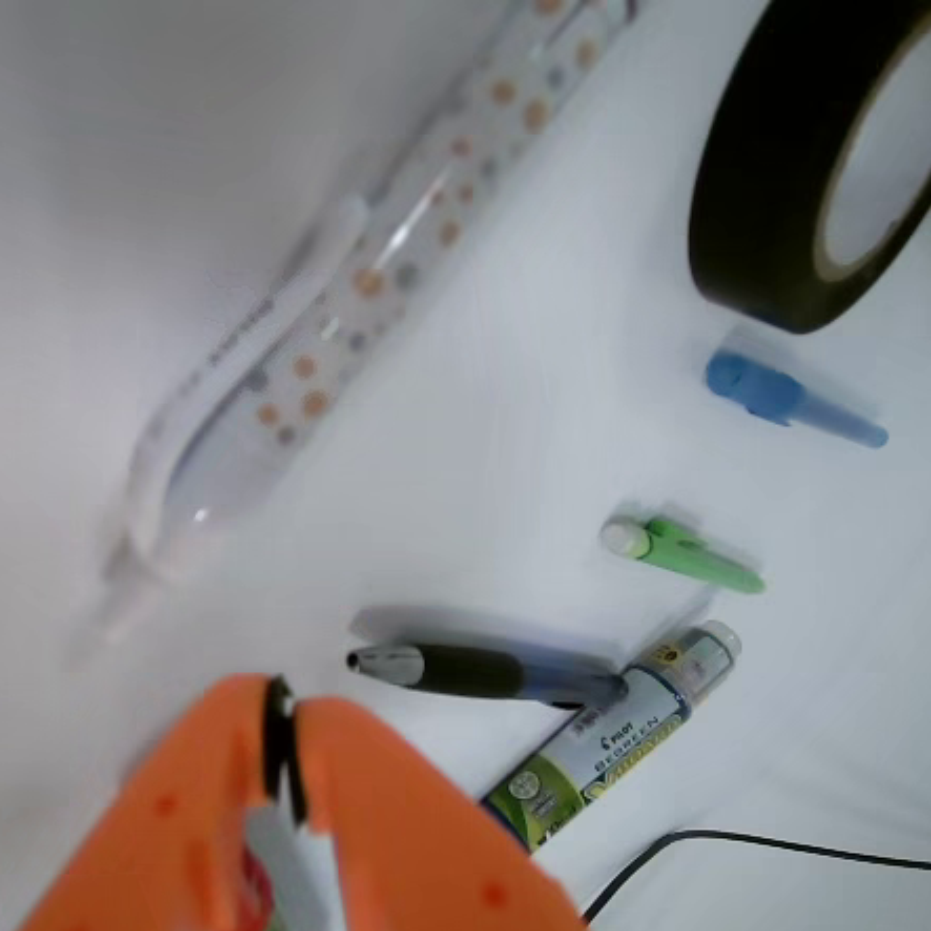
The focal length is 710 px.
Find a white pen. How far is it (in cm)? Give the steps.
Location: (219, 442)
Edge pixels: (308, 260), (390, 331)
Span in the image = sqrt((390 - 308)^2 + (331 - 260)^2) = 108 px
True span ≈ 1.2 cm
Distance = focal length * true span / span in the image = 710 * 1.2 / 108 = 7.9 cm
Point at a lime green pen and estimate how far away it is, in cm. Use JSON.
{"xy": [663, 545], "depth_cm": 17.5}
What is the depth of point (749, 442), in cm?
18.9
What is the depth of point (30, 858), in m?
0.106
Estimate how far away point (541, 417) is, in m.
0.123
